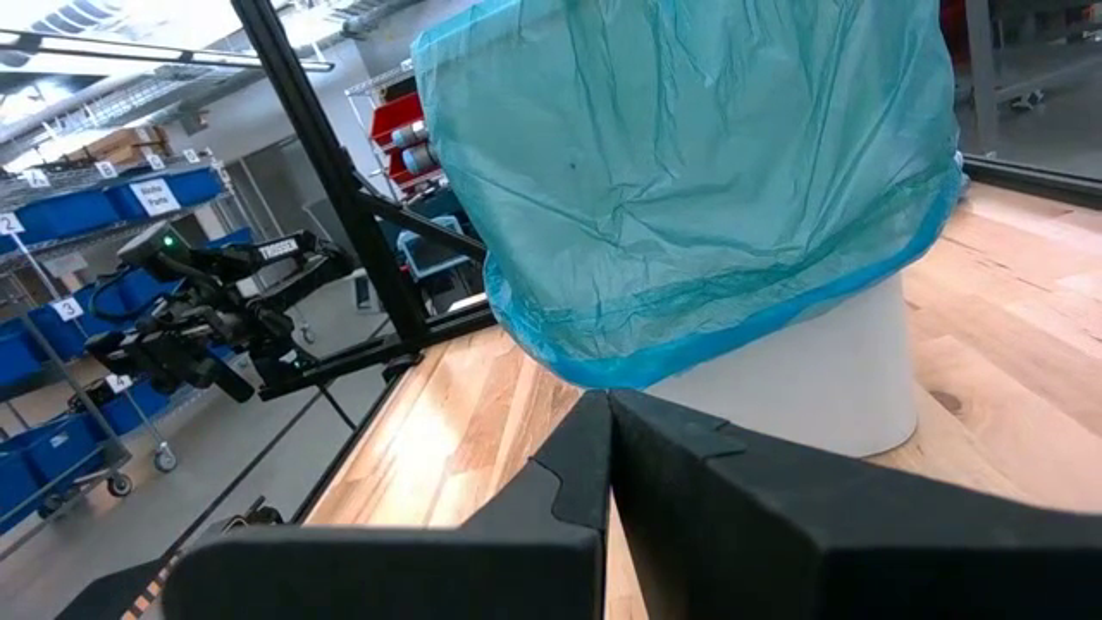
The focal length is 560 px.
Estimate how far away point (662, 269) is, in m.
0.26
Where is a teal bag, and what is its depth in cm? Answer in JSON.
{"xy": [698, 147], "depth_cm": 24.5}
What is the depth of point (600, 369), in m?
0.27
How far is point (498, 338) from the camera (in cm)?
74.1
